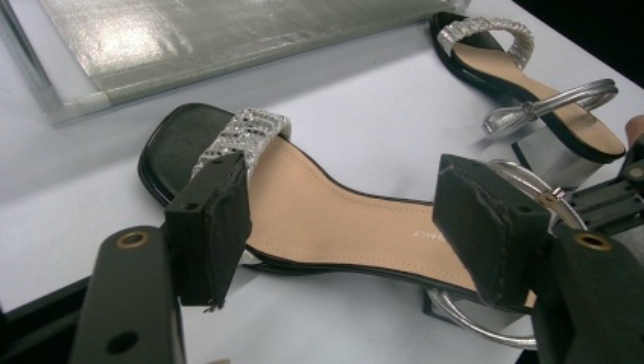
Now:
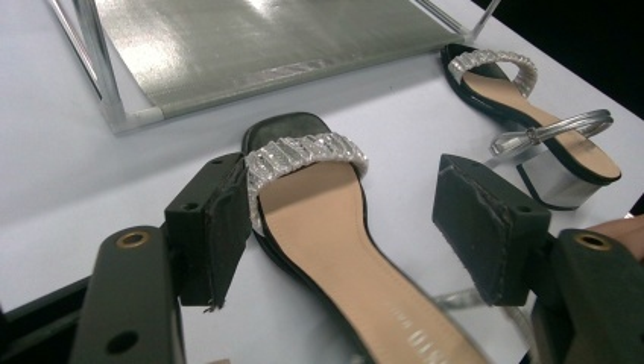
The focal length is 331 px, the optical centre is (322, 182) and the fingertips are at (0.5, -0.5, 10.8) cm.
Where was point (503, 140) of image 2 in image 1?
[497, 116]
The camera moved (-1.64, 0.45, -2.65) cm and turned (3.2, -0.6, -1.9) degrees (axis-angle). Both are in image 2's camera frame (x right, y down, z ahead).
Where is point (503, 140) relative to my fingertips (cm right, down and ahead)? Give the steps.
Match in image 1: (497, 116)
Lens distortion: small
Without the rotation = (497, 116) rotated by (-3.2, 0.6, 1.9) degrees = (502, 141)
Parallax in x = 502 - 503 = -1 px, too small to triangulate
Estimated depth ≈ 29.5 cm
Right of the camera ≈ 16.3 cm
Down from the camera ≈ -3.8 cm
From the fingertips = (right, down, depth) - fingertips = (16.3, -3.8, 29.5) - (0.5, -0.5, 10.8) = (15.8, -3.3, 18.7) cm
Between the fingers? no
